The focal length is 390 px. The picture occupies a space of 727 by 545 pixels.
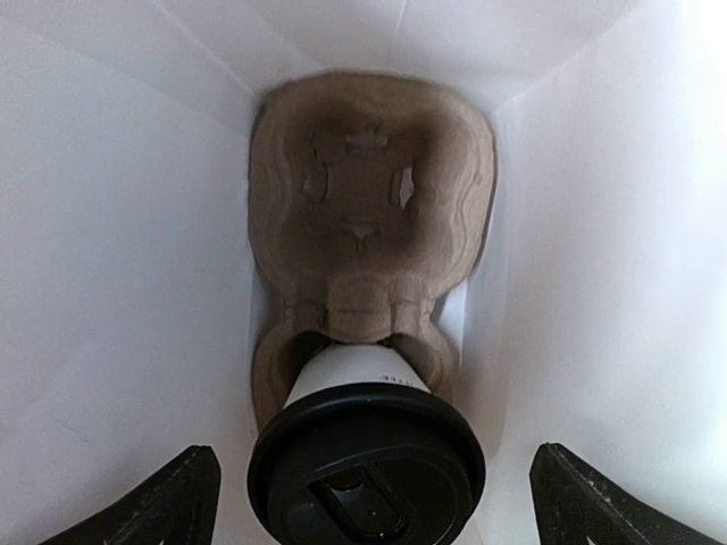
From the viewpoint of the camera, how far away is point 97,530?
0.05m

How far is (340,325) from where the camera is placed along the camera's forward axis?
18.1cm

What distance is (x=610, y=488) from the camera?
0.06m

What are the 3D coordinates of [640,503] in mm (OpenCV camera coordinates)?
(55, 48, 55)

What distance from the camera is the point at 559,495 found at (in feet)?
0.26

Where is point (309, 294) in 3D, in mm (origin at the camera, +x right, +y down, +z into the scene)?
(-28, 12, 180)

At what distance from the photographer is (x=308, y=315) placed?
181 millimetres

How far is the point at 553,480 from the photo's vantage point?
8.3 centimetres

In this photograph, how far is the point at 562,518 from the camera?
7.6 cm

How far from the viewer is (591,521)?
0.208 feet

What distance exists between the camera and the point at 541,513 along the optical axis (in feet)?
0.28

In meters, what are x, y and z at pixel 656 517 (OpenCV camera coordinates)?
(0.056, 0.048, 0.049)
